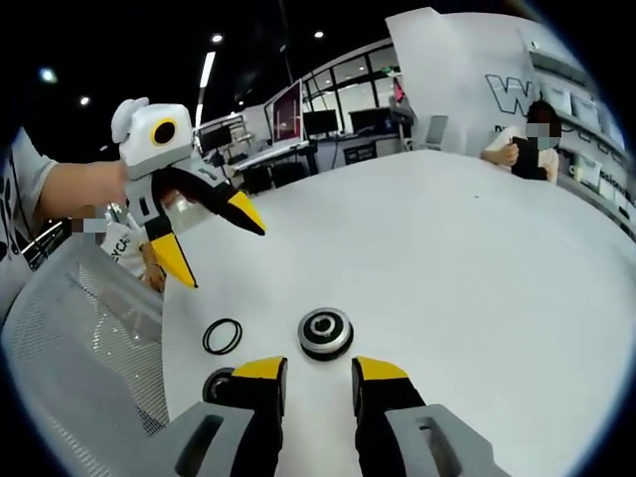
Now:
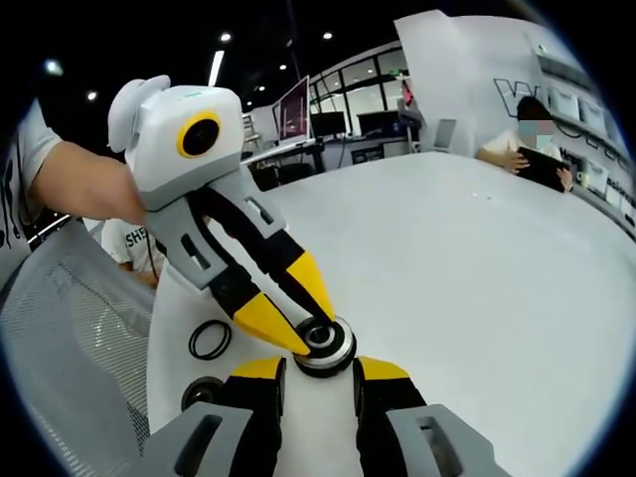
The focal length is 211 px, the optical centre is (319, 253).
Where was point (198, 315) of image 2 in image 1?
[209, 315]
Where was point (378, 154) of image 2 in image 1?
[370, 151]
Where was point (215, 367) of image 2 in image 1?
[229, 360]
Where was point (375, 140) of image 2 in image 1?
[367, 138]
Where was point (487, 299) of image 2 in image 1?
[471, 291]
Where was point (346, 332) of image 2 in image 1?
[344, 322]
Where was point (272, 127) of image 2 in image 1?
[265, 127]
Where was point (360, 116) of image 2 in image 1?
[351, 114]
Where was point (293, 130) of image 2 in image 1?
[286, 129]
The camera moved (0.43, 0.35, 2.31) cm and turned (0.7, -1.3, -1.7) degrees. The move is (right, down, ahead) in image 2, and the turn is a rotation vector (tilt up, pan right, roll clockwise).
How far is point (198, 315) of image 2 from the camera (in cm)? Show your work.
In image 1: (209, 315)
Lens distortion: too large to triangulate
Estimated depth ~ 18.7 cm
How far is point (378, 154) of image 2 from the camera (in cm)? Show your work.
In image 1: (370, 151)
Lens distortion: too large to triangulate
Estimated depth ~ 190.8 cm
